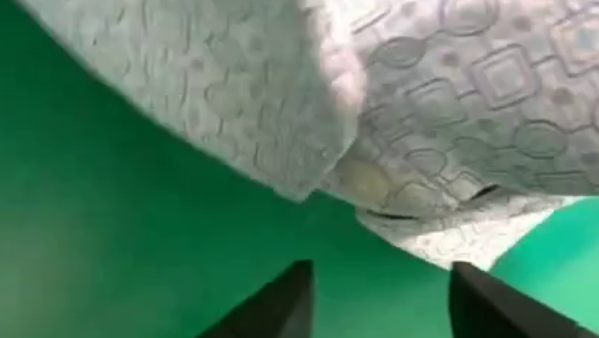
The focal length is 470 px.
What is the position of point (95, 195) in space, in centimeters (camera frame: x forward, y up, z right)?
(12.3, -0.7, -5.2)

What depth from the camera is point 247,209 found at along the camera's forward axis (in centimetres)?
14.6

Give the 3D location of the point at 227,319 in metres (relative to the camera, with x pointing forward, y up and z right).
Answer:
(0.074, -0.024, -0.011)

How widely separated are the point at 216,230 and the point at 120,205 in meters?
0.03

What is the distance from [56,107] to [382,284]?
0.373 feet

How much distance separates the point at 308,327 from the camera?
0.304ft

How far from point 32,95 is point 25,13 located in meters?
0.03

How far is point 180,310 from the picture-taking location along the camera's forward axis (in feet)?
0.41

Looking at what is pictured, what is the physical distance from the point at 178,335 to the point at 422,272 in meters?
0.10

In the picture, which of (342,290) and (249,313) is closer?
(249,313)

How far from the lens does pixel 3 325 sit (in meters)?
0.10

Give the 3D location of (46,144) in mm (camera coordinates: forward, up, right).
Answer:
(122, 6, -64)

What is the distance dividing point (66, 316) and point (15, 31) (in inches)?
2.99

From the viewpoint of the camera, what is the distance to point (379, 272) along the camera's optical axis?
163mm

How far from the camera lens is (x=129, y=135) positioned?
0.443ft

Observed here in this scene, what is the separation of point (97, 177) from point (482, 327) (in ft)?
0.33

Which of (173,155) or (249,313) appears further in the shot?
(173,155)

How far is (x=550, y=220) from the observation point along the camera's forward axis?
0.24 metres

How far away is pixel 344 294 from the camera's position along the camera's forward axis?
15.2cm

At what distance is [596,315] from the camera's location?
0.750 ft

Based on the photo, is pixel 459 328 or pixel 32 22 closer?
pixel 459 328
